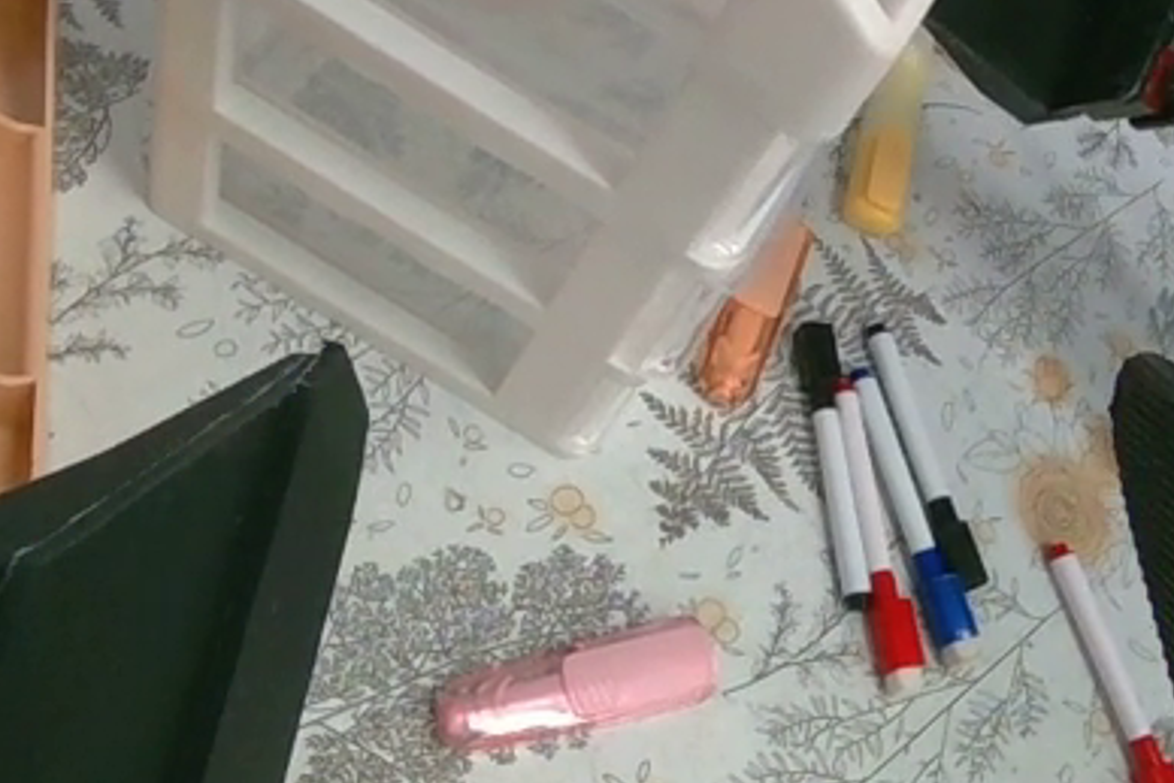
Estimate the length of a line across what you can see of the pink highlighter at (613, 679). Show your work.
True size ≈ 8.5 cm
Endpoints: (440, 722), (716, 654)
Size in the image = √((716 - 440)² + (722 - 654)²) = 284 px
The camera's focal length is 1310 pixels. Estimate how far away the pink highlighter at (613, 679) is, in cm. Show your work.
Distance from the camera = focal length × true size / size in the image = 1310 × 8.5 / 284 = 39.2 cm
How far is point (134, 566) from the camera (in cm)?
9.5
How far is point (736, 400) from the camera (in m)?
0.468
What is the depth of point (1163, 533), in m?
0.130
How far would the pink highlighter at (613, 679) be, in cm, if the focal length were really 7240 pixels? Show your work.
Distance from the camera = focal length × true size / size in the image = 7240 × 8.5 / 284 = 216.7 cm
